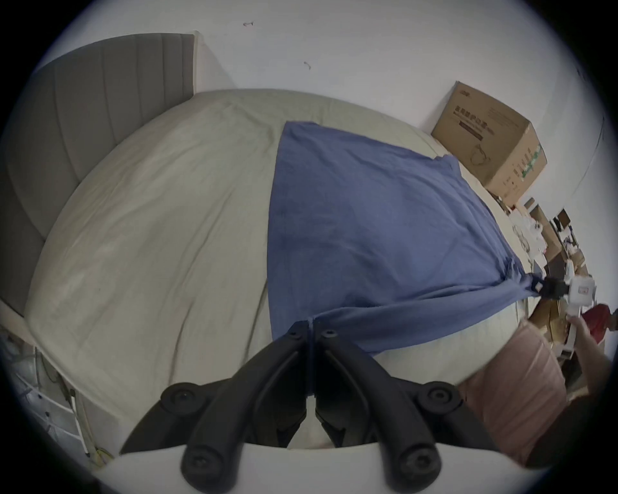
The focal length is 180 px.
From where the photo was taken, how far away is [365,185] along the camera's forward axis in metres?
0.258

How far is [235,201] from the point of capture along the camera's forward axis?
20.2cm

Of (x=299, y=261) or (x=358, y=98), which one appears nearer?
(x=299, y=261)

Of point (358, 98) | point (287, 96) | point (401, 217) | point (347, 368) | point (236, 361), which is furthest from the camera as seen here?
point (358, 98)

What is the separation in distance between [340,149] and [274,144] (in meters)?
0.121

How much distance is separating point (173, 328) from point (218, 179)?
190mm

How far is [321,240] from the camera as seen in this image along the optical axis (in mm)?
192

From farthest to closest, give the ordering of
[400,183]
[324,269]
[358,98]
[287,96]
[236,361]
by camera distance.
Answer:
[358,98] > [287,96] > [400,183] > [324,269] > [236,361]

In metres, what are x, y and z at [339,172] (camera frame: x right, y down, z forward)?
(0.047, -0.116, 0.262)

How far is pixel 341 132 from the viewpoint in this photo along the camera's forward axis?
356mm

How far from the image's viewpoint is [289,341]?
3.22 inches

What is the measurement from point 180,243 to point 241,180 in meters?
0.115

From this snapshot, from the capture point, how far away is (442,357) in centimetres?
14.6

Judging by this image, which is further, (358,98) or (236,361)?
(358,98)

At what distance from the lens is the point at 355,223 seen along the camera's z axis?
0.212 meters

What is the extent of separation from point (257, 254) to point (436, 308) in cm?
19.4

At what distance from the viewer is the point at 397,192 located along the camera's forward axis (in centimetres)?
26.6

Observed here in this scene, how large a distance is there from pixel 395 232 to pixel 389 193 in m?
0.081

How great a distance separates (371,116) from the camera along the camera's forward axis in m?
0.660

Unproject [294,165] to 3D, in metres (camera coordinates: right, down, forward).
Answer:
(-0.022, -0.125, 0.258)

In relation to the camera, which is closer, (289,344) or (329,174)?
(289,344)

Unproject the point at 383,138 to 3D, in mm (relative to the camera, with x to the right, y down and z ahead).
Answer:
(225, -330, 459)

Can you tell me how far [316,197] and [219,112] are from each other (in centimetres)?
44.6
